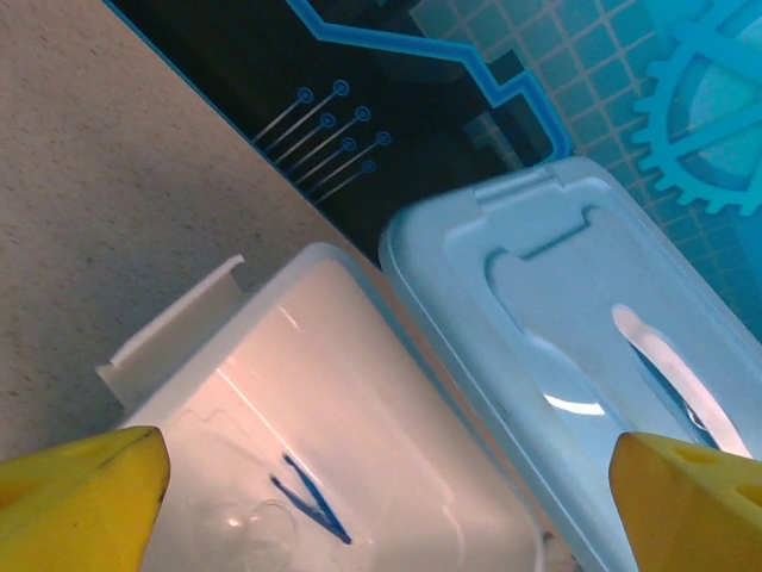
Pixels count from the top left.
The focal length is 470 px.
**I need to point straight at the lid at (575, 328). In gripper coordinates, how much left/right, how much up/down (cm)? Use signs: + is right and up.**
9.9, -5.9

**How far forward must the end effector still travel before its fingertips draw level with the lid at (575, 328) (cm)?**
14.2

